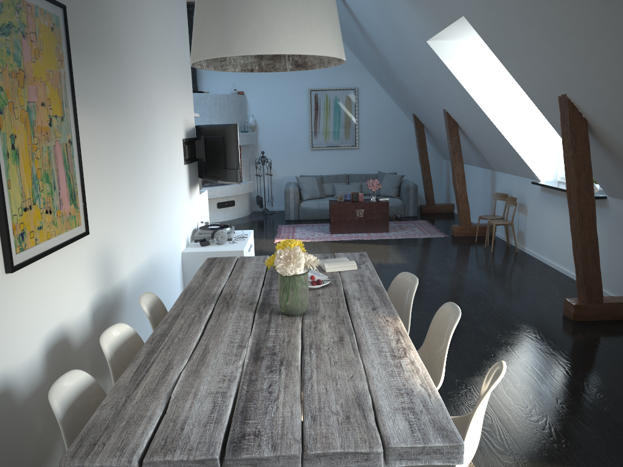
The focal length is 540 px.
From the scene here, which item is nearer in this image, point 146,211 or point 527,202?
point 146,211

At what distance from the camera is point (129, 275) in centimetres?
368

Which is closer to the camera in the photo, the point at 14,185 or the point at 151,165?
the point at 14,185

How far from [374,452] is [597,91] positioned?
3319 millimetres

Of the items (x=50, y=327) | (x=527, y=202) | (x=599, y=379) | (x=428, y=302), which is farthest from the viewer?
(x=527, y=202)

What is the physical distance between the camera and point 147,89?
4.26 m

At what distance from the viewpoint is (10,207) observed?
2.17 metres

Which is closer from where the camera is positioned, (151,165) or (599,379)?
(599,379)

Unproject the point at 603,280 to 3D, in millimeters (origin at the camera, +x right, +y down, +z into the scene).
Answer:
(2803, 453, 5183)

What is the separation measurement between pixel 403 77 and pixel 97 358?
22.1 ft

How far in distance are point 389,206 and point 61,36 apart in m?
7.65

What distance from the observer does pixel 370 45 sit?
8665 millimetres

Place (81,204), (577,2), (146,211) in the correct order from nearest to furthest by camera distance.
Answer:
(81,204)
(577,2)
(146,211)

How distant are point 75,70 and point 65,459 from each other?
2.14 metres

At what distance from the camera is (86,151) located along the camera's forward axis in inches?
119

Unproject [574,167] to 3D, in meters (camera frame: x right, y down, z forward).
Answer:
(2.10, -0.53, 4.30)

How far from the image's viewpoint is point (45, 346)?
8.12 ft

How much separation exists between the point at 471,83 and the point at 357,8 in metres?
2.34

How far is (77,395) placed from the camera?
199 cm

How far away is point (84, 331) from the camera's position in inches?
115

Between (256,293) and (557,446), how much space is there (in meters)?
1.77

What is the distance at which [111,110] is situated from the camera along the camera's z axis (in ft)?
11.2

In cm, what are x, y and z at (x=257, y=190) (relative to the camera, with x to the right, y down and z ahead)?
(-107, -87, 1075)
